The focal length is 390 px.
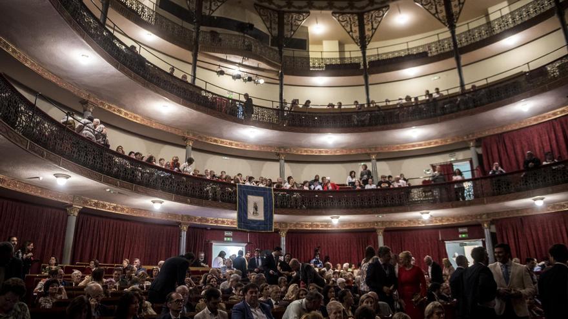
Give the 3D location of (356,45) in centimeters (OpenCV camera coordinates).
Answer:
(423, -665, 2295)

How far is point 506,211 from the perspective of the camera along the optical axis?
15469mm

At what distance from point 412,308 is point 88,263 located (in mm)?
11089

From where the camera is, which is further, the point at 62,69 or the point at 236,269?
the point at 62,69

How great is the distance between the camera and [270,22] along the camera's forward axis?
19.7 m

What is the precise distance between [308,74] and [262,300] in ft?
55.8

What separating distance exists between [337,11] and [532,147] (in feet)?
37.6

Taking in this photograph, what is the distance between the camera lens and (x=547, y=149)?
15336mm

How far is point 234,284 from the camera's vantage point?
7.06 meters

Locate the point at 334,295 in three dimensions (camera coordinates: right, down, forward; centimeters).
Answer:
(80, 217, 629)

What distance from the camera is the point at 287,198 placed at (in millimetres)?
16156

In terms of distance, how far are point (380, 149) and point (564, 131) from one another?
7358mm

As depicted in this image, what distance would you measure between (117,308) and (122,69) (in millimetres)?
9750

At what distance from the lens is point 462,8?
19469mm

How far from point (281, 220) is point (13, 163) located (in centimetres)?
1025

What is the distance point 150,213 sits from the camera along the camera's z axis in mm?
14461

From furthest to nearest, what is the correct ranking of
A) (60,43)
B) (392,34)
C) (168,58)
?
1. (392,34)
2. (168,58)
3. (60,43)

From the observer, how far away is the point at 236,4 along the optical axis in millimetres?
21484

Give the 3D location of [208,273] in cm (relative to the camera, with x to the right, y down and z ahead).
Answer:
(-159, 242, 835)

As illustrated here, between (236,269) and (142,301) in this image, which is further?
(236,269)

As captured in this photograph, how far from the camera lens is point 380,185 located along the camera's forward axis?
1681cm

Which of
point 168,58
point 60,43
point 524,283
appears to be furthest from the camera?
point 168,58

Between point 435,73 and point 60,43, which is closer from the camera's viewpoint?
point 60,43
